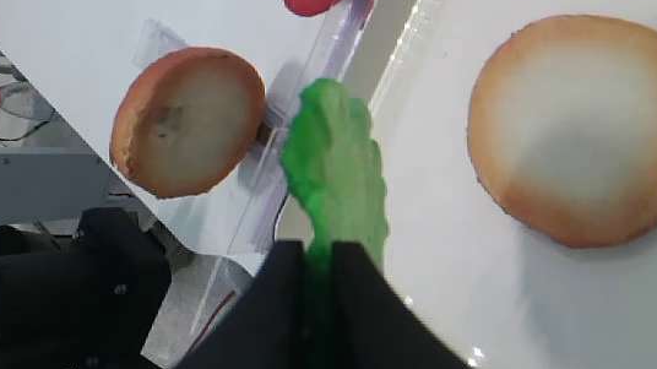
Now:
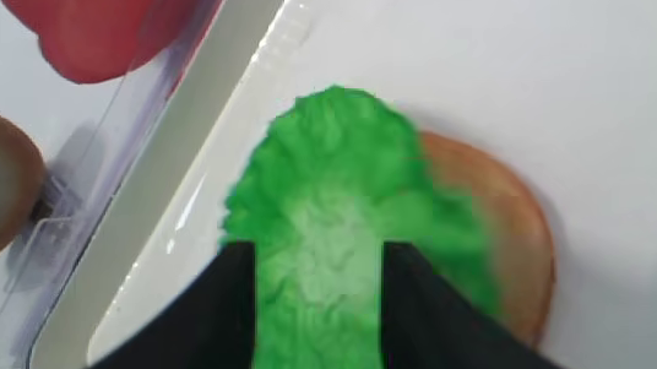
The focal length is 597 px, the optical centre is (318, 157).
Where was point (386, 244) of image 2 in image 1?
on the gripper
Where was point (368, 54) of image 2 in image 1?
out of view
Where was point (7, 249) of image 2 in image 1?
[239, 164]
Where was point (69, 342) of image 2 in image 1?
[298, 224]
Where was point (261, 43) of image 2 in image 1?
out of view
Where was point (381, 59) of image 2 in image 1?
out of view
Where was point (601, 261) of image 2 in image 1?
out of view
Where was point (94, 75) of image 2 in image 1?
[311, 9]
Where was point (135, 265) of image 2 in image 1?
hidden
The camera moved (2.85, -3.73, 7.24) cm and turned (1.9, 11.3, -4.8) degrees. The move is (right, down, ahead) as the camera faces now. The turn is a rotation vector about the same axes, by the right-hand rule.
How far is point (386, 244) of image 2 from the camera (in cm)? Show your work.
In image 1: it moves with the camera, so can't triangulate
Estimated depth ≈ 11.8 cm
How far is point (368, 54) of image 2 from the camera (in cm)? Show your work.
In image 1: out of view, so can't triangulate
Estimated depth ≈ 23.3 cm
